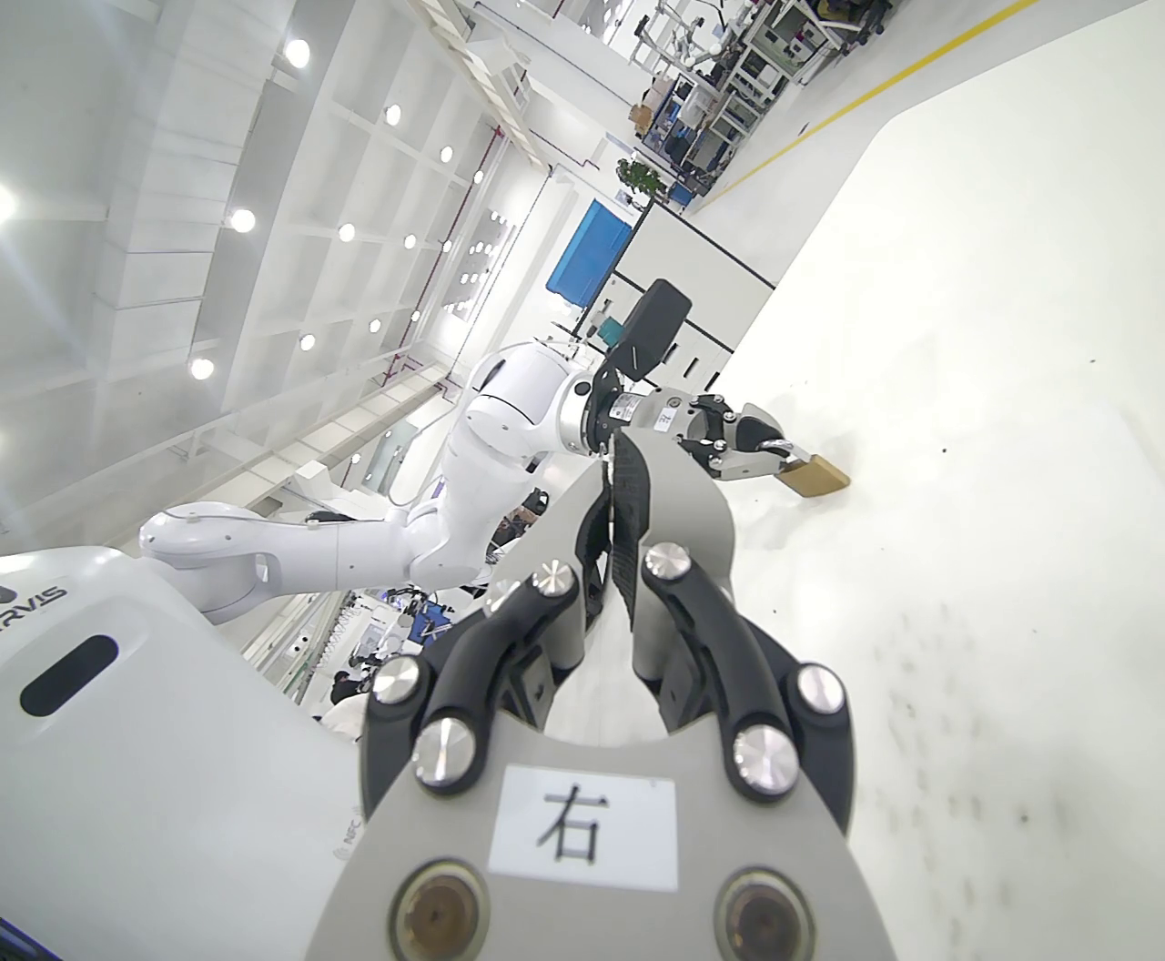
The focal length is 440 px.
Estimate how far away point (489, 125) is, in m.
5.322
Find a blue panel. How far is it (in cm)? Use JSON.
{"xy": [590, 250], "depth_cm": 195.4}
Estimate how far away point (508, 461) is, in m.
0.438
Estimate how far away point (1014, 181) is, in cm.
28.5
